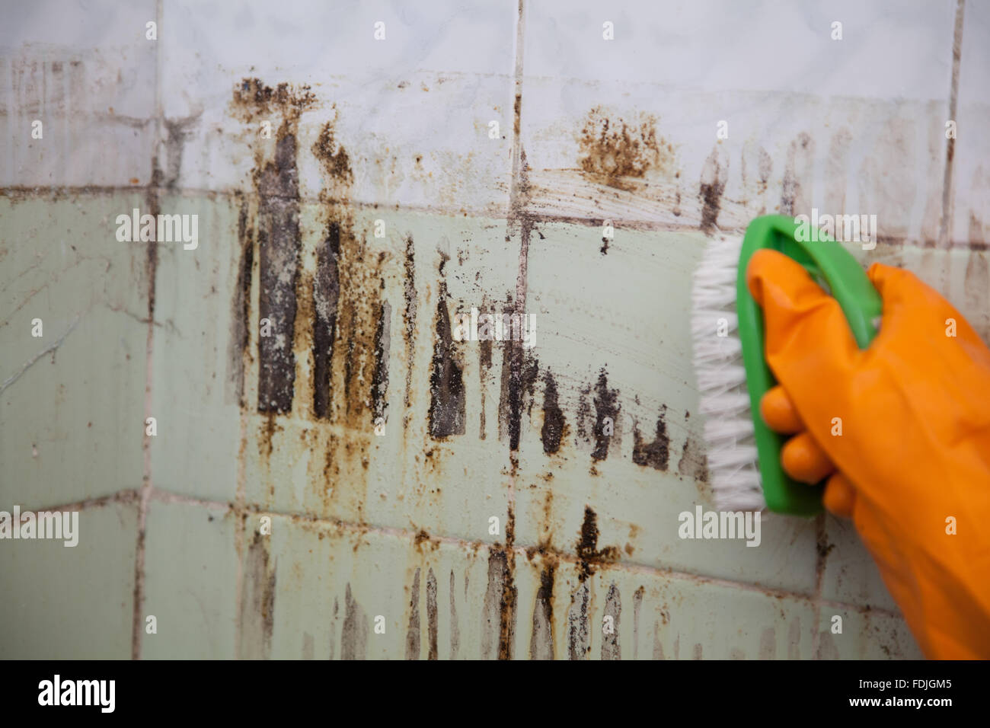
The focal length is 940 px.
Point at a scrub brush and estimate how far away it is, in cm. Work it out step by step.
Position in the image: (748, 364)
Edge pixels: (736, 509), (780, 215)
Size in the image = √((780 − 736)² + (509 − 215)²) = 297 px
Real size ≈ 14.2 cm
Distance = focal length × real size ÷ size in the image = 940 × 14.2 ÷ 297 = 44.9 cm
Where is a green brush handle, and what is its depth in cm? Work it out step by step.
Position in the image: (753, 346)
Edge pixels: (777, 512), (810, 227)
Size in the image = √((810 − 777)² + (512 − 227)²) = 287 px
Real size ≈ 13.4 cm
Distance = focal length × real size ÷ size in the image = 940 × 13.4 ÷ 287 = 43.9 cm
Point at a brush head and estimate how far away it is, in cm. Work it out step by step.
Position in the image: (725, 381)
Edge pixels: (711, 242), (736, 509)
Size in the image = √((736 − 711)² + (509 − 242)²) = 268 px
Real size ≈ 12.9 cm
Distance = focal length × real size ÷ size in the image = 940 × 12.9 ÷ 268 = 45.2 cm
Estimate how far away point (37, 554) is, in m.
0.522
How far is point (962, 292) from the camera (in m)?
0.454
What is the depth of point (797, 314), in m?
0.423
